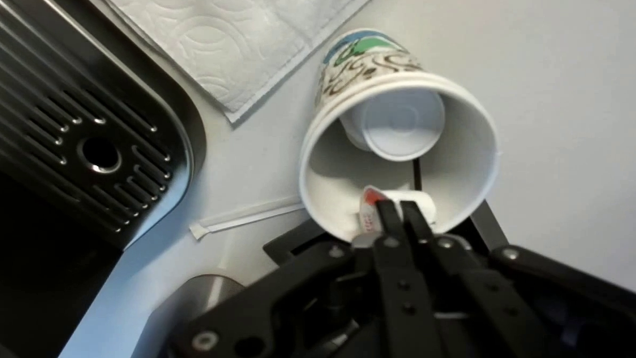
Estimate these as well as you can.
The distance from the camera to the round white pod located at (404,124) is 177 mm.
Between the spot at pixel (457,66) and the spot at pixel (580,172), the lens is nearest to the spot at pixel (457,66).
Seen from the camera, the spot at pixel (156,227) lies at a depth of 334 mm.
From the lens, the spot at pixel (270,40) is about 255 mm away.
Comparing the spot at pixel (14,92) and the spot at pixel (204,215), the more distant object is the spot at pixel (204,215).
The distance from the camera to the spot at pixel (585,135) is 293 mm.
